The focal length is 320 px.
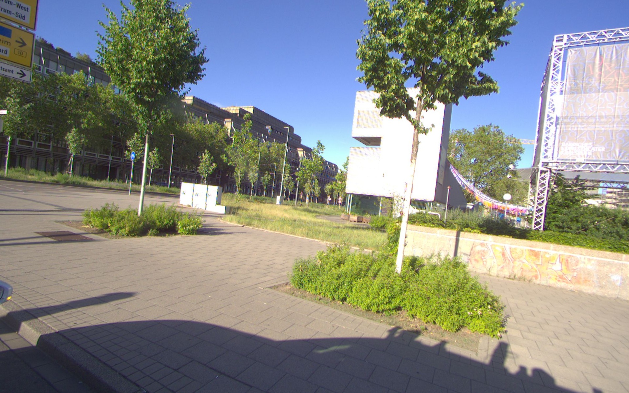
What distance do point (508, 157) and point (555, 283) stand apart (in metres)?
68.4

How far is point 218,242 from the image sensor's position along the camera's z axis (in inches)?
315

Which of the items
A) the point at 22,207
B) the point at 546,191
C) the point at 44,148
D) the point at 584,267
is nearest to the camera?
the point at 584,267

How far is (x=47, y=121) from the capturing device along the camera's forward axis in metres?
48.5

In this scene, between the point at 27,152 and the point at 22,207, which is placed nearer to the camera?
the point at 22,207

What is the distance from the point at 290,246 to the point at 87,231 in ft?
16.2

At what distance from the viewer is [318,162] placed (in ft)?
122

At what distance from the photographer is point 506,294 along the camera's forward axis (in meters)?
6.08

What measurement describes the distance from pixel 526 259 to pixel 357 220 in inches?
820

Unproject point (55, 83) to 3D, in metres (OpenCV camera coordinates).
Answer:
(-38.11, -17.17, 47.32)

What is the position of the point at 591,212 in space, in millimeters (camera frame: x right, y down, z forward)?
(10957, 284, 12837)

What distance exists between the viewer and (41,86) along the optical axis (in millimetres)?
46923

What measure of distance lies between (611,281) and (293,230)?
8.44 meters

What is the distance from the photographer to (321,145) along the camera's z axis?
38.2m

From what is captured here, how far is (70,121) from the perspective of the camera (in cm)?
4730

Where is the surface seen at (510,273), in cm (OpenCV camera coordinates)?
(464, 157, 771)

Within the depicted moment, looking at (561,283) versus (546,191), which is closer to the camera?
(561,283)

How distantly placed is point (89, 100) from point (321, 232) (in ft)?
189

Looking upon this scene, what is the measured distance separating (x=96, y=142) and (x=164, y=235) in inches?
2086

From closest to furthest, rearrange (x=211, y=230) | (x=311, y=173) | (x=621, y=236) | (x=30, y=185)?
1. (x=211, y=230)
2. (x=621, y=236)
3. (x=30, y=185)
4. (x=311, y=173)

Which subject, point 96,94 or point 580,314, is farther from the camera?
point 96,94

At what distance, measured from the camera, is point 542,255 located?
24.4 ft

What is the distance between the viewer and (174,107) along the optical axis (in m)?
8.93
